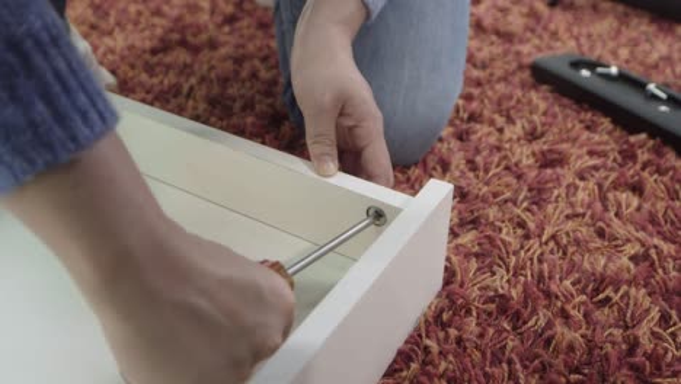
How far into the scene is the screwdriver, counting from the camera?
78.0 centimetres
